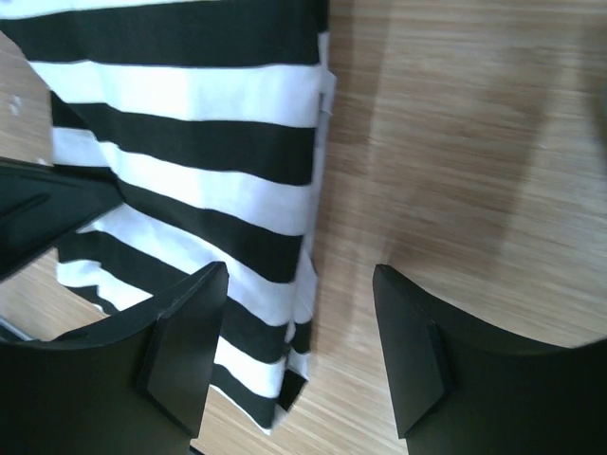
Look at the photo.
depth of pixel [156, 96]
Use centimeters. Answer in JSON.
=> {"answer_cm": 14.6}
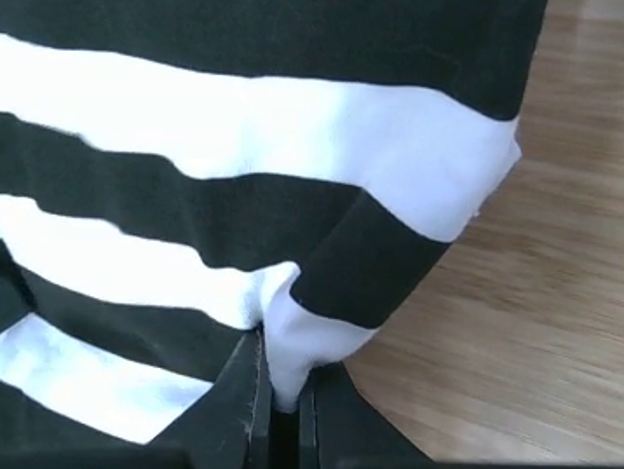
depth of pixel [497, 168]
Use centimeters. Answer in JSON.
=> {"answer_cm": 10.8}
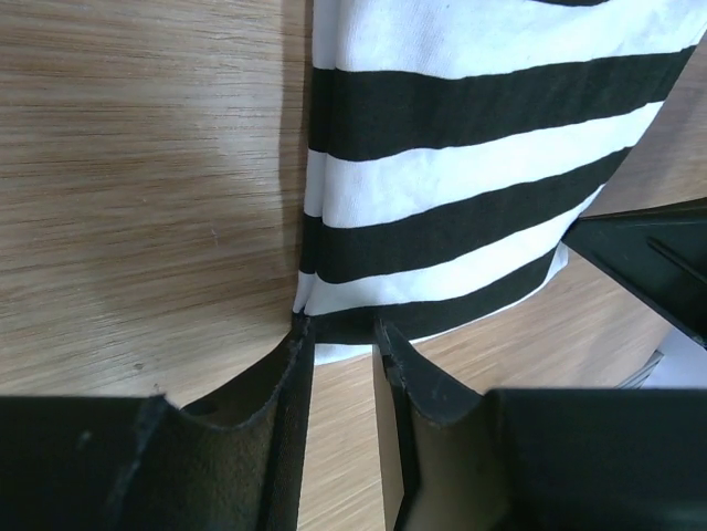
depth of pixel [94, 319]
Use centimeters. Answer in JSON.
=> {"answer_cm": 10.8}
